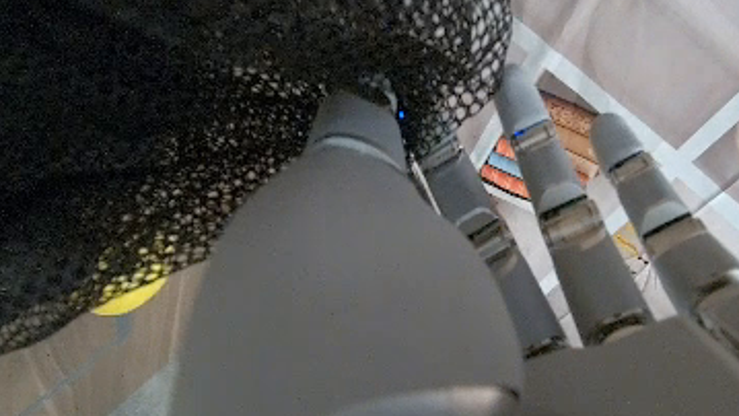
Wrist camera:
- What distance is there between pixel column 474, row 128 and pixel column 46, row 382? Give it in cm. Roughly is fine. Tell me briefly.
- Taking depth into account, pixel column 474, row 128 and pixel column 46, row 382 are 51 cm apart.
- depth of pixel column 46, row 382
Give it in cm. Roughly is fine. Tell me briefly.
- Relative to the camera, pixel column 46, row 382 sits at a depth of 54 cm.
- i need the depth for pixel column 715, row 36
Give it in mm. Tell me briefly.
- Pixel column 715, row 36 is at a depth of 320 mm.
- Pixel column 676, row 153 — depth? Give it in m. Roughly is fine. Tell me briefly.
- From the lens, pixel column 676, row 153 is about 0.38 m away.
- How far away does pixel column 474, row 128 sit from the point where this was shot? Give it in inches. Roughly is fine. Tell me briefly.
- The camera sees pixel column 474, row 128 at a depth of 20 in.
